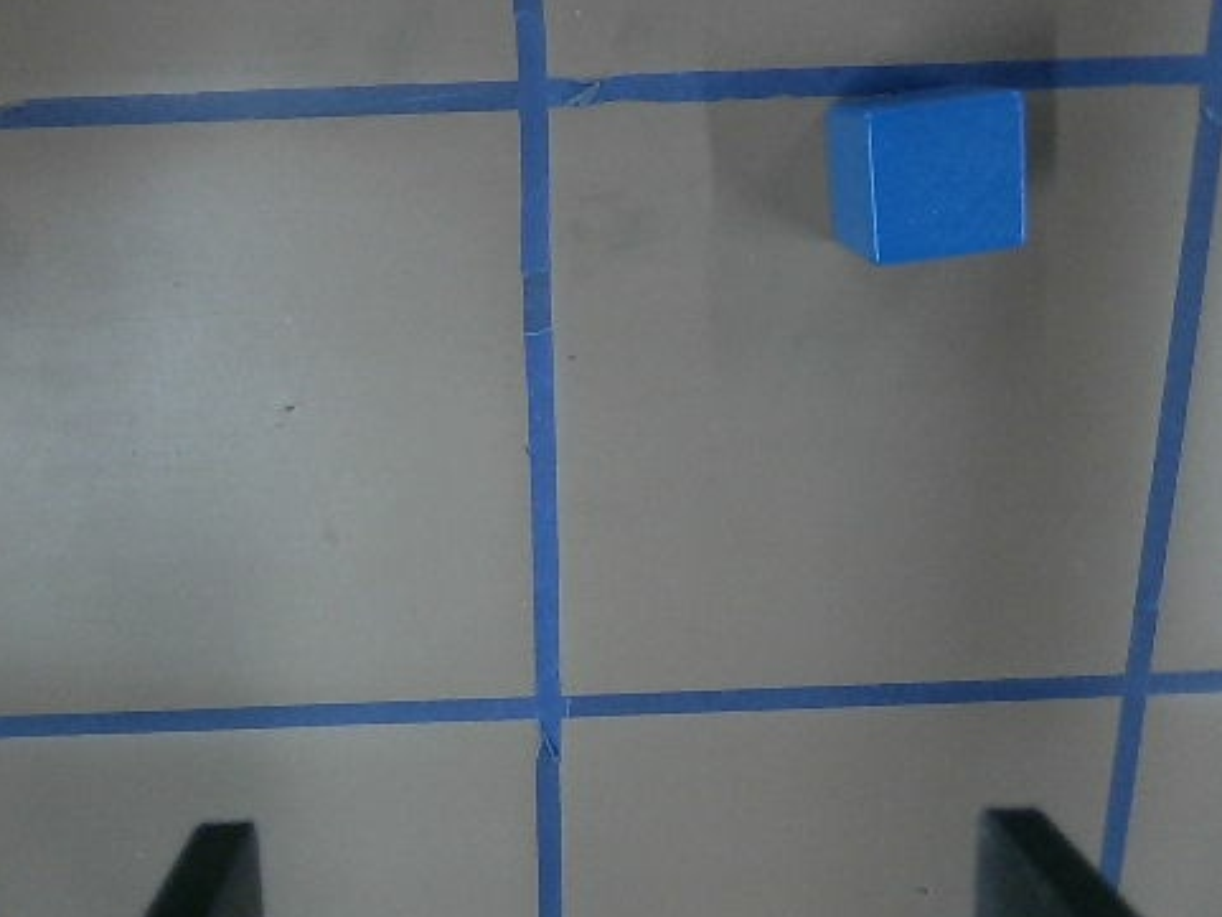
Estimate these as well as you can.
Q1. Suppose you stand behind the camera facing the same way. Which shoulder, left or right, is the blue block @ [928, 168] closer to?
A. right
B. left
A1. A

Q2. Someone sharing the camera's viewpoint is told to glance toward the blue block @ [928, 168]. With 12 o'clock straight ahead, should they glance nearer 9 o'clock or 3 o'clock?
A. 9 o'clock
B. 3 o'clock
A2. B

